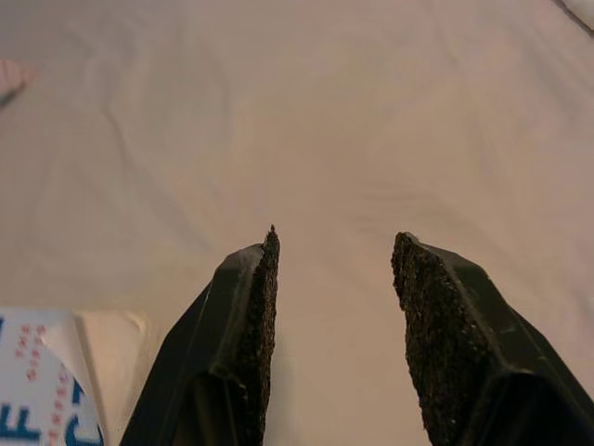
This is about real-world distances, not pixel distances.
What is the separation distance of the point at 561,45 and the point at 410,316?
0.566 m

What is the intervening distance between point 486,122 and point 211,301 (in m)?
0.443

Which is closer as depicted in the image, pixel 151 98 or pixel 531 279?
pixel 531 279

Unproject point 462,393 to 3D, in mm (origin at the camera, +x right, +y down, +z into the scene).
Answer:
(28, 30, 65)

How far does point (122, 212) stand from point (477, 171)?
1.235ft

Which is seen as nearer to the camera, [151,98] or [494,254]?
[494,254]

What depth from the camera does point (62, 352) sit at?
30.1 centimetres

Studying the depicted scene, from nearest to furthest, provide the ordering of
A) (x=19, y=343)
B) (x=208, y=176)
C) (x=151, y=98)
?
(x=19, y=343) < (x=208, y=176) < (x=151, y=98)

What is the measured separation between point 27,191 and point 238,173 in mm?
254

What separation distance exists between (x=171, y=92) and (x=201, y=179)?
0.172 meters

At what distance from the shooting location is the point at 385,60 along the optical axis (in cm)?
51.2

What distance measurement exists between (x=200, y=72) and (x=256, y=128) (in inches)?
6.02

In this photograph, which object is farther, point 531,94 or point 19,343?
point 531,94

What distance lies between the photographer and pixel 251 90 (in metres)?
0.499

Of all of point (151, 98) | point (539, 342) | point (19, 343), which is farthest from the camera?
point (151, 98)

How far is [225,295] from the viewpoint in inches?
2.82

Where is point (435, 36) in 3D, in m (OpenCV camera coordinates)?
(0.196, -0.261, 0.535)

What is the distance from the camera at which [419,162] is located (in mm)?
403

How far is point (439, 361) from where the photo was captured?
0.074 m

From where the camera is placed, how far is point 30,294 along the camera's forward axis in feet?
1.193

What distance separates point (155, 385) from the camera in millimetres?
61

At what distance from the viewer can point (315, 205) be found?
1.264ft

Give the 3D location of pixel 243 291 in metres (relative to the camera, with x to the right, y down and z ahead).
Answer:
(-0.010, 0.013, 0.072)
